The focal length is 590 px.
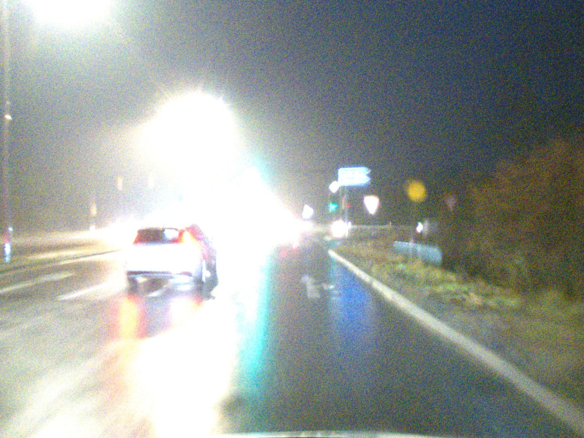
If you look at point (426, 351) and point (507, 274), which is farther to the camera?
point (507, 274)

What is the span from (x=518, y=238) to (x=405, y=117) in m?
33.7

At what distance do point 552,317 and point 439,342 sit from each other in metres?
1.58

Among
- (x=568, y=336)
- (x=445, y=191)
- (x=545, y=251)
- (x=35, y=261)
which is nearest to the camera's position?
(x=568, y=336)

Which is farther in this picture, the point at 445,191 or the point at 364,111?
the point at 364,111

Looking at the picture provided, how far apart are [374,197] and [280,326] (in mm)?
40933

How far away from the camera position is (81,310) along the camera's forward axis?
1017cm

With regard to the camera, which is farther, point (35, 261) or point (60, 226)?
point (60, 226)

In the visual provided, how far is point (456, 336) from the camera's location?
781 cm

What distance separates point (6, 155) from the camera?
18613 mm

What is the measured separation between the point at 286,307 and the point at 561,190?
22.3ft

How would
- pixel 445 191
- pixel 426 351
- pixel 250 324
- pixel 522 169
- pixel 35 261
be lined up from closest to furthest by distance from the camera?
pixel 426 351 → pixel 250 324 → pixel 522 169 → pixel 35 261 → pixel 445 191

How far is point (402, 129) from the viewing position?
47.8m

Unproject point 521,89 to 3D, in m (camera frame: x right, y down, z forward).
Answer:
(15.40, -8.28, 39.19)

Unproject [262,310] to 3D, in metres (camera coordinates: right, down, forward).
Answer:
(-0.52, 1.51, 10.26)

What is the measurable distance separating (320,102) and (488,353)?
42.8 meters

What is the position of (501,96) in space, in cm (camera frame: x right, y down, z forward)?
(1326, -739, 3703)

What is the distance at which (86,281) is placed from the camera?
47.2 ft

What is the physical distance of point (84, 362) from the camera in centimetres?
652

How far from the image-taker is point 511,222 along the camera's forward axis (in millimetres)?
14410

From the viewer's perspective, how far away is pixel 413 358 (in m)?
6.70

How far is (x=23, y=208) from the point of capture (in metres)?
68.2

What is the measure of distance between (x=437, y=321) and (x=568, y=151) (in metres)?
7.09
